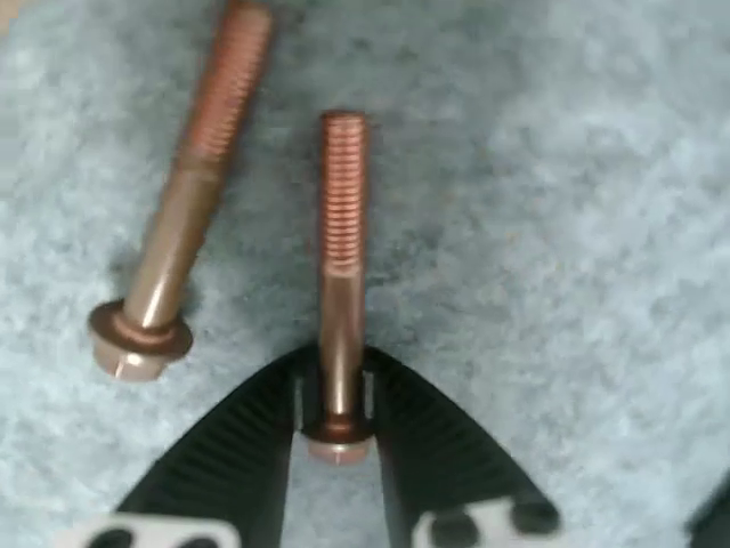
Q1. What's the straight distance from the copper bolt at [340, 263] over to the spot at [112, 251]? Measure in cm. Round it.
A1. 5 cm

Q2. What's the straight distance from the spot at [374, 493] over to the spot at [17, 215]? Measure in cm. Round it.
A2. 11 cm

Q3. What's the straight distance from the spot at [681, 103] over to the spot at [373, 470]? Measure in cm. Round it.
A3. 11 cm

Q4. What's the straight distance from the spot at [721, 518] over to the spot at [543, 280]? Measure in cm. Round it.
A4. 9 cm

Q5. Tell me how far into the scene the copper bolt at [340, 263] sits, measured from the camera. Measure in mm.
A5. 98 mm

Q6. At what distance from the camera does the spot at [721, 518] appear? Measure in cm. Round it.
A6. 14 cm

